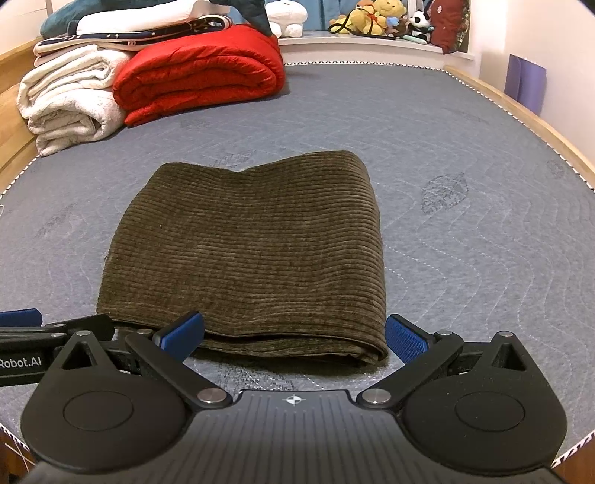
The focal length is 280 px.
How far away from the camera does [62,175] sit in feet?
2.29

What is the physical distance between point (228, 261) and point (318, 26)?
192.4 cm

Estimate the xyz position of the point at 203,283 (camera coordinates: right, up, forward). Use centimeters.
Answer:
(-10.7, -3.9, 30.9)

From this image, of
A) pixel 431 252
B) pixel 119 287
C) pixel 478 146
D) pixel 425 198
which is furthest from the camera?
pixel 478 146

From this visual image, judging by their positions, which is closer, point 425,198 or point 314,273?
point 314,273

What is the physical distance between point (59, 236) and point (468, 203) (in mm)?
857

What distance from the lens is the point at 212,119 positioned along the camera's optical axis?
760mm

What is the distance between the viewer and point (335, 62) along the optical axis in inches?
46.05

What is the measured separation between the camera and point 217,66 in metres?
0.71

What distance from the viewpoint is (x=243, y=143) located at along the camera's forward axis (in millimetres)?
619

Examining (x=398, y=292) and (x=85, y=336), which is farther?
(x=398, y=292)

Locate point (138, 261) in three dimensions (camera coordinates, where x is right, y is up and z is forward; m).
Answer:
(-0.208, -0.015, 0.327)

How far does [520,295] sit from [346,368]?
0.27 metres

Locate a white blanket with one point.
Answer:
(71, 101)

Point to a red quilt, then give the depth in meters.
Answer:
[201, 71], 0.726 meters

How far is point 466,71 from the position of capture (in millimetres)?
1094

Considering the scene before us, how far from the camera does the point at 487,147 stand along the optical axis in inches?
21.89

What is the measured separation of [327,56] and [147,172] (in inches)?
43.14

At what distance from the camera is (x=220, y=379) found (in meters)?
0.28
